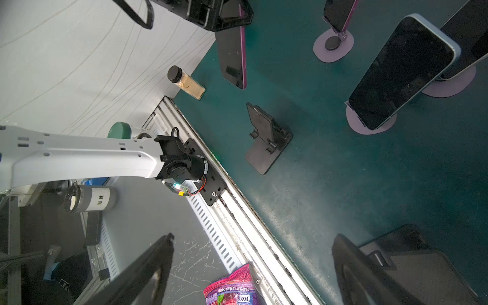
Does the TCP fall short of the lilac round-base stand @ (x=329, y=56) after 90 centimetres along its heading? No
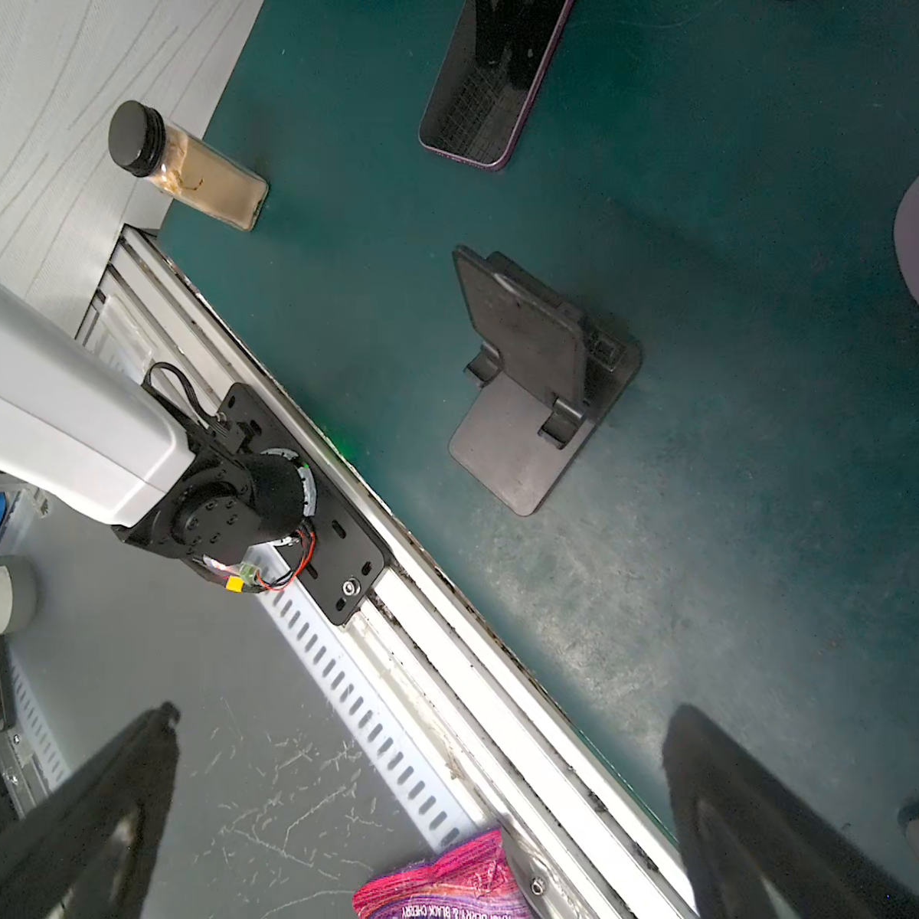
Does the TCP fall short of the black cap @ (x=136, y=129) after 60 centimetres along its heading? No
